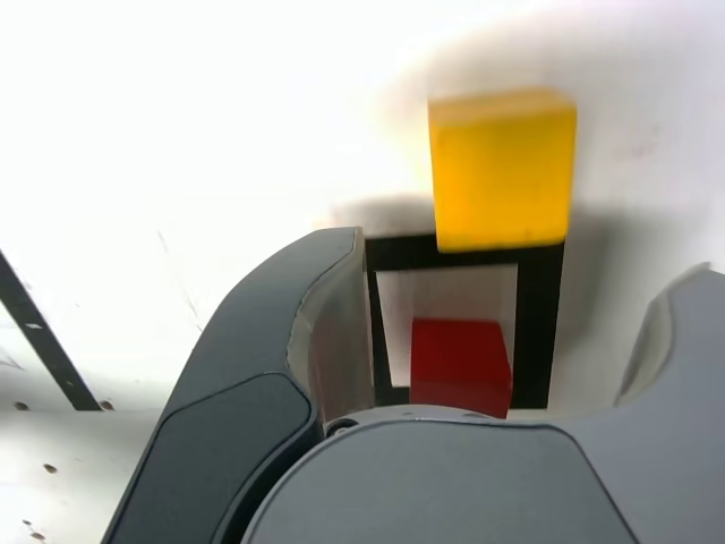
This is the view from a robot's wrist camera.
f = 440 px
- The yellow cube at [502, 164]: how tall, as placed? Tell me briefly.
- The yellow cube at [502, 164] stands 4.0 cm high.
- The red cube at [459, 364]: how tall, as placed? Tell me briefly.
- The red cube at [459, 364] stands 4.2 cm high.
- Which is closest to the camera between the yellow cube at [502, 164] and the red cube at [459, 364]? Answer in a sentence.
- Of the yellow cube at [502, 164] and the red cube at [459, 364], the one in front from the camera's view is the yellow cube.
